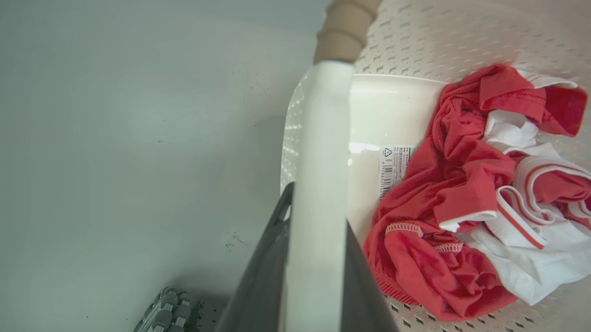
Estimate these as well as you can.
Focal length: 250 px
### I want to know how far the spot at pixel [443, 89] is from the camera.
21.3 centimetres

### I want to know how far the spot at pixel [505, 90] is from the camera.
17.8 centimetres

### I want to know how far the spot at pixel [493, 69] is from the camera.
19.1 centimetres

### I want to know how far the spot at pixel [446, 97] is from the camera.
21.1 centimetres

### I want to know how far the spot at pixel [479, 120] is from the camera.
19.8 centimetres

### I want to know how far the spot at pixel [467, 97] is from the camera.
20.2 centimetres

